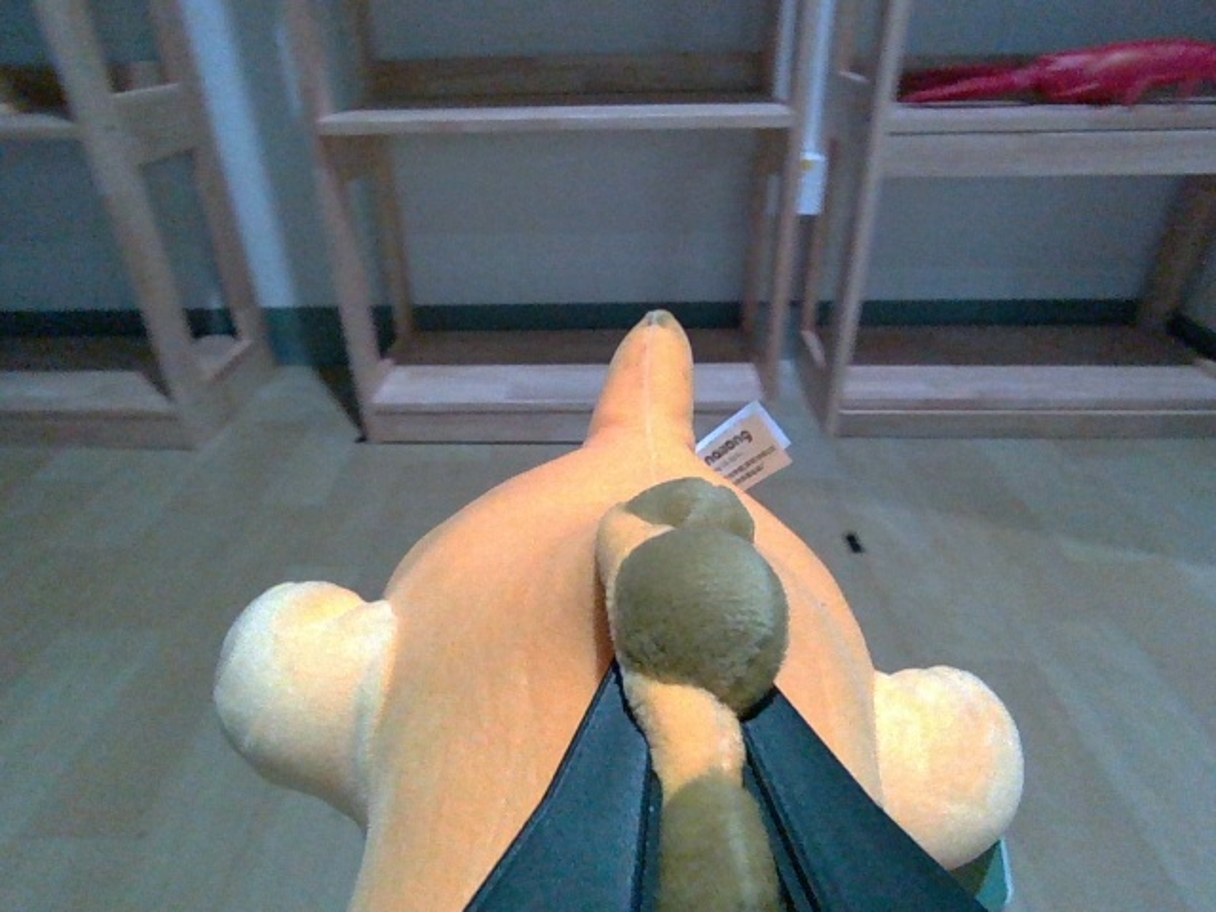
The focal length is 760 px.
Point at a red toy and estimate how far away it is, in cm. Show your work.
Location: (1112, 75)
Opposite edges: (1056, 54), (1060, 101)
Size in the image = √((1060 - 1056)² + (101 - 54)²) = 47 px
True size ≈ 6.3 cm
Depth = focal length × true size / size in the image = 760 × 6.3 / 47 = 101.9 cm
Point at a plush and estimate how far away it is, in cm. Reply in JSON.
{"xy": [567, 608], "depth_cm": 11.9}
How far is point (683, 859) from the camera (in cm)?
6.6
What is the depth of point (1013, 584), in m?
0.911
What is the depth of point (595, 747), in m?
0.072
